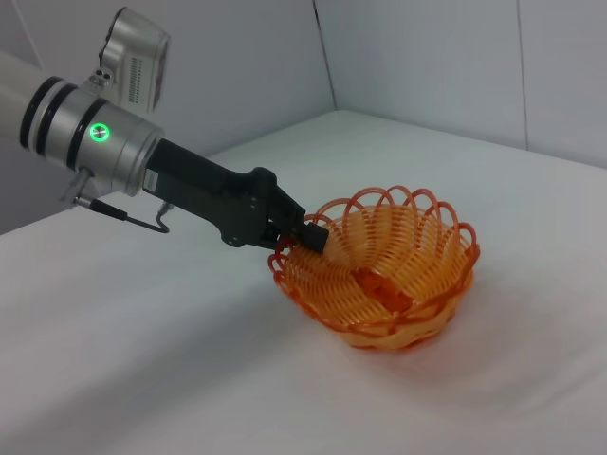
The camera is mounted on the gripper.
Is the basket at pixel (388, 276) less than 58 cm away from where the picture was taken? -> yes
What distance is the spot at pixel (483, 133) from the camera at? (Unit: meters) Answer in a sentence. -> The distance from the camera to the spot at pixel (483, 133) is 0.652 m.
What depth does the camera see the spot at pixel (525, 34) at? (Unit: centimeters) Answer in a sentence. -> The z-distance from the camera to the spot at pixel (525, 34) is 55.1 cm.
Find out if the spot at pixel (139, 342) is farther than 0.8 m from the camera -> no
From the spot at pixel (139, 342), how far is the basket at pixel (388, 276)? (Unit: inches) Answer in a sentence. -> The actual distance between the spot at pixel (139, 342) and the basket at pixel (388, 276) is close to 7.7 in.
